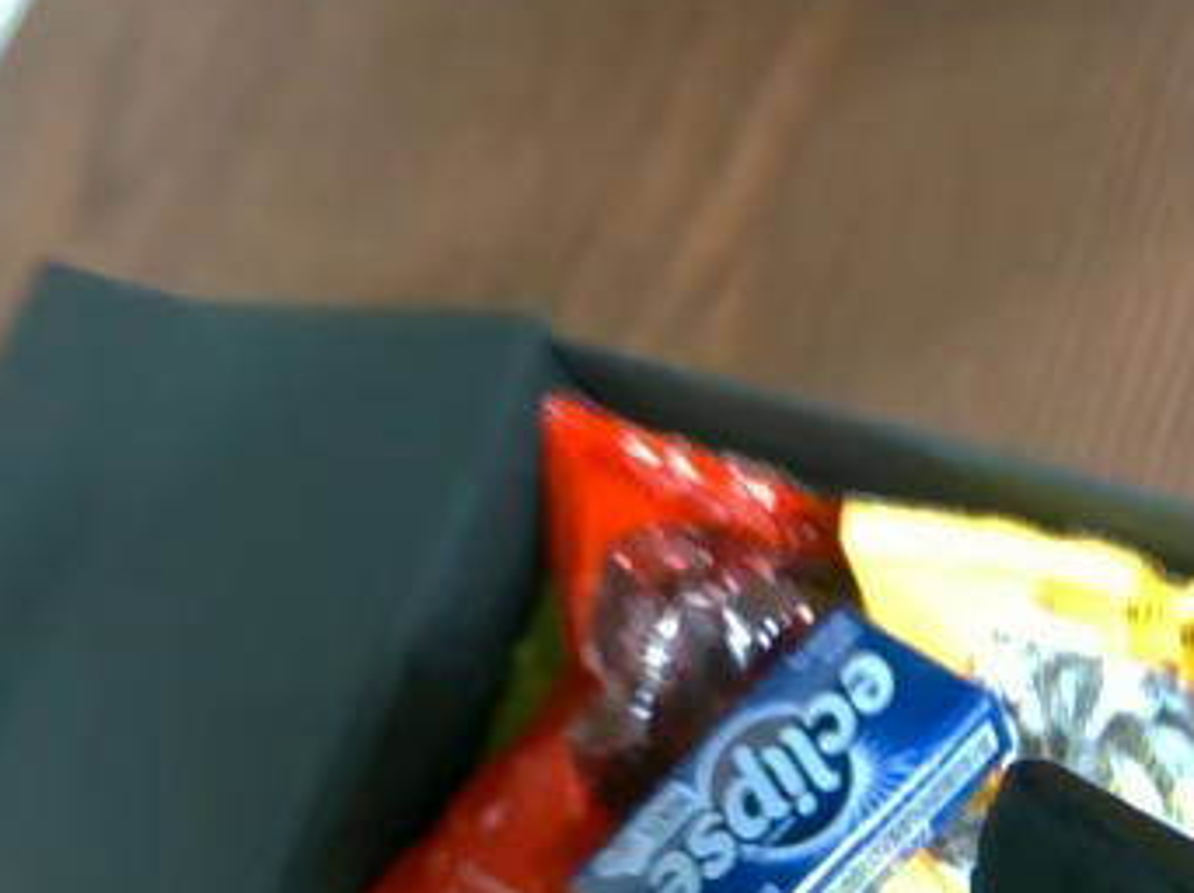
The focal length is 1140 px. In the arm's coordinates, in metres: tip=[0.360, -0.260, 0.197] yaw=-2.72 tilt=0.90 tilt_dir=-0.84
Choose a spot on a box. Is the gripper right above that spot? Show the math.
Box: at (179, 654)
Where the gripper would land: (685, 850)
Gap right in the image ≈ -0.136 m
Gap up in the image ≈ 0.050 m
Image right, in the arm's axes = (cos(yaw), sin(yaw)) = (cos(-2.72), sin(-2.72)) = (-0.912, -0.409)
Image up, in the arm's axes = (-sin(yaw), cos(yaw)) = (0.409, -0.912)
Move = gap right · image right + gap up · image up = -0.136 · (-0.912, -0.409) + 0.050 · (0.409, -0.912) = (0.144, 0.010) m
Target = tip + move = (0.360, -0.260) + (0.144, 0.010) = (0.504, -0.250) m
Distance to move = √(0.144² + 0.010²) = 0.144 m
Lined up (within 0.02 m)? 0.144 ≥ 0.02, so no
